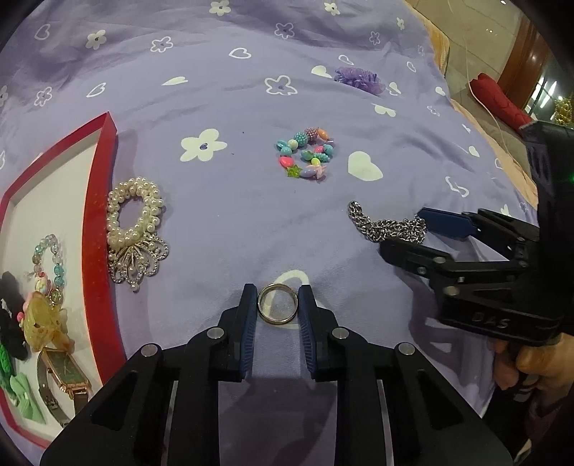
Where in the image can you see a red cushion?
(502, 103)

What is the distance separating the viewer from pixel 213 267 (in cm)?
12.5

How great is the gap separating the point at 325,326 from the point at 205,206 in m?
0.109

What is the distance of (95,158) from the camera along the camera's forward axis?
11.8cm

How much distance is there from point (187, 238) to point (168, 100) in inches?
7.24

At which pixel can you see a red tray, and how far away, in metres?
(96, 215), 0.109 metres

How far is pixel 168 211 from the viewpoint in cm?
14.1

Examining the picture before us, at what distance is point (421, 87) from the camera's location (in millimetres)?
416

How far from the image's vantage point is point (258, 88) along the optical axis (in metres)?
0.228

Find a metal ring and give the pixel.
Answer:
[278,303]

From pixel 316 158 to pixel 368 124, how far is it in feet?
0.344

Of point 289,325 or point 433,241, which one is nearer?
point 289,325

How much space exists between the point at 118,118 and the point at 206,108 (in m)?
0.113

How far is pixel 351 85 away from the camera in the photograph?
0.269m

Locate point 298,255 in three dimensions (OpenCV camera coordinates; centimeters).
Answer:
(1.3, 1.2, 13.5)

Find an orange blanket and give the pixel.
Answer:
(520, 171)

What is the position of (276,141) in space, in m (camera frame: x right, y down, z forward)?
(0.000, -0.084, 0.185)

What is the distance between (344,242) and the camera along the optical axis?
146 millimetres

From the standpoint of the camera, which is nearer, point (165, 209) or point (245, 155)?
point (165, 209)

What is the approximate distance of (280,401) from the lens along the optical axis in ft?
0.295

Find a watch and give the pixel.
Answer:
[62,369]

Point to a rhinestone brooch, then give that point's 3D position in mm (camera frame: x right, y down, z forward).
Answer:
(138, 260), at (-85, 15, 118)

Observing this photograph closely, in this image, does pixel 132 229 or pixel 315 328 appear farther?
pixel 132 229
